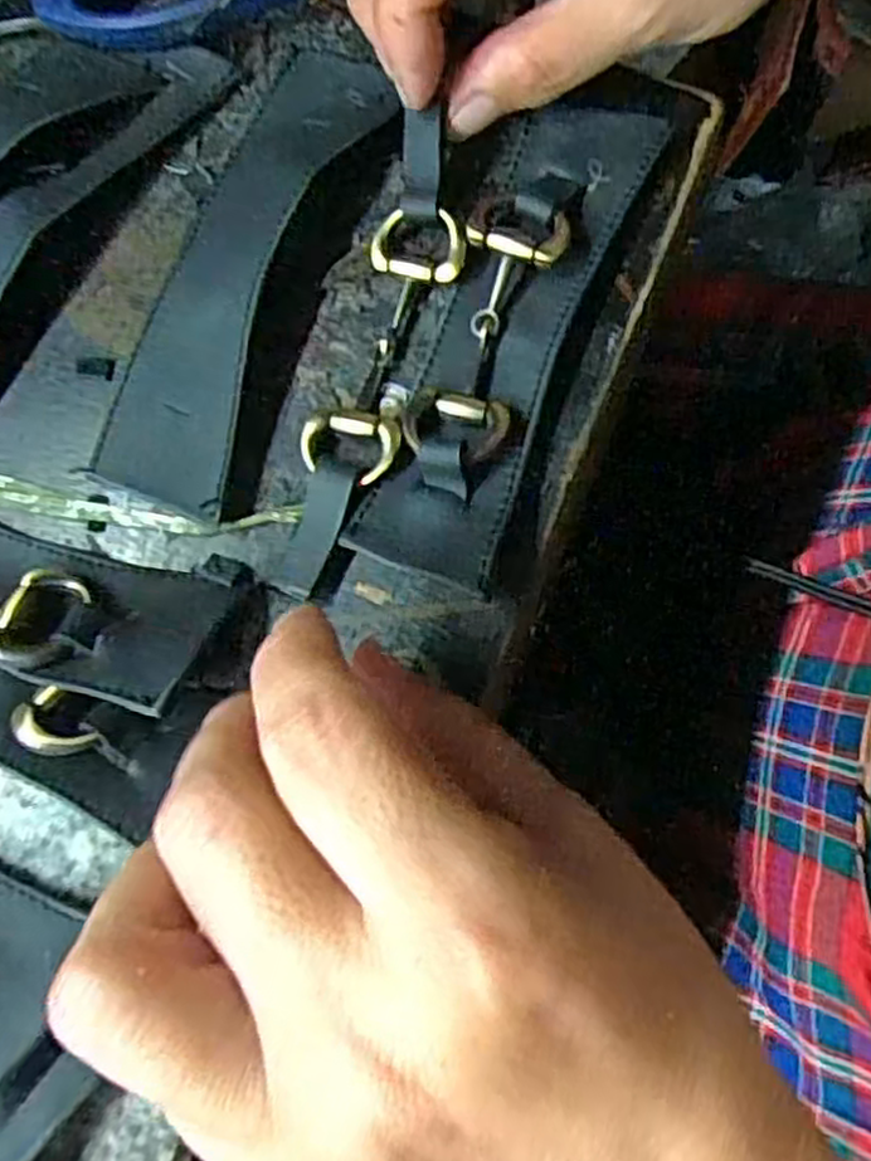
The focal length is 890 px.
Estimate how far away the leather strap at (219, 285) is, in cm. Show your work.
Edges: (345, 57), (162, 505)
Physical span: about 12.4 cm
Span in pixels = sqrt((345 - 162)^2 + (505 - 57)^2) = 484 px
Distance from the camera = focal length * physical span / span in pixels = 890 * 12.4 / 484 = 22.8 cm
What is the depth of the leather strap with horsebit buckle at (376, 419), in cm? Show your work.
Edges: (445, 120), (292, 598)
Physical span: about 12.5 cm
Span in pixels = sqrt((445 - 292)^2 + (598 - 120)^2) = 502 px
Distance from the camera = focal length * physical span / span in pixels = 890 * 12.5 / 502 = 22.2 cm
